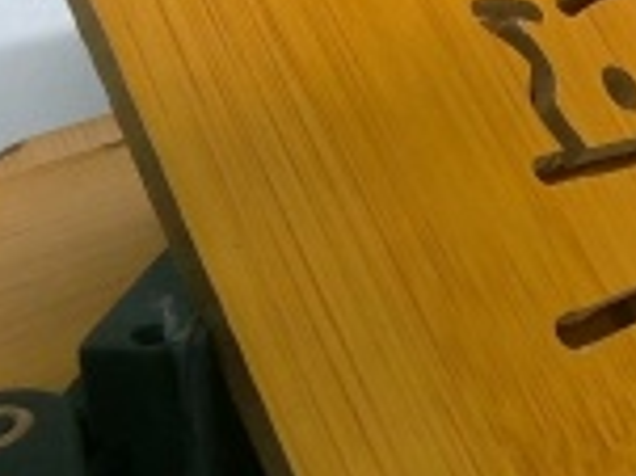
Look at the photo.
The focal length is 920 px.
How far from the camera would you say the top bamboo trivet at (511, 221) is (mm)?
Approximately 75mm.

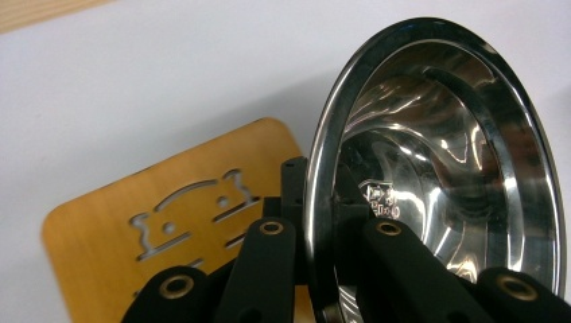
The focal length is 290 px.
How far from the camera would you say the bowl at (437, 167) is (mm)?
Approximately 123mm.

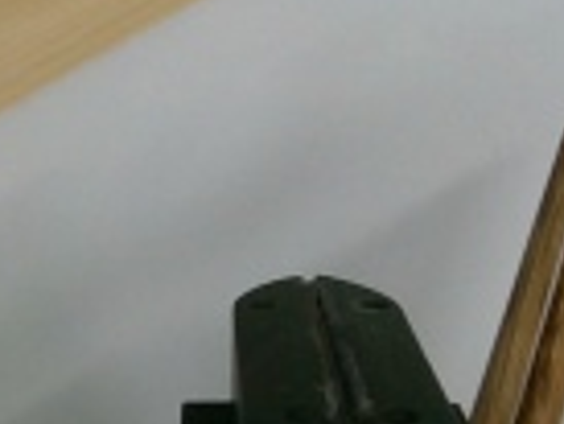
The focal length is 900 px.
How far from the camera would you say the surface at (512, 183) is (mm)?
Approximately 193mm.

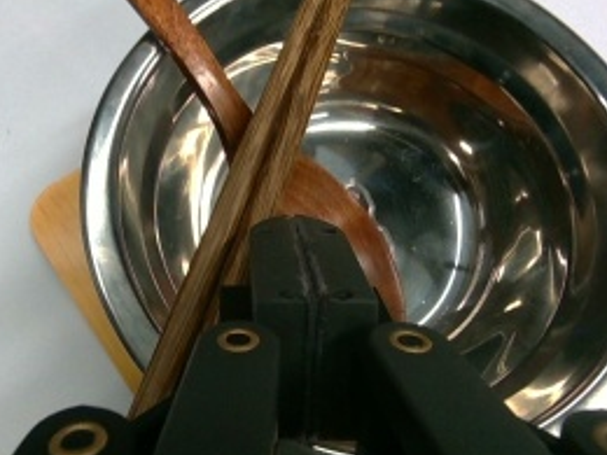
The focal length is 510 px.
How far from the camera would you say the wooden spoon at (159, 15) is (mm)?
Approximately 119mm.

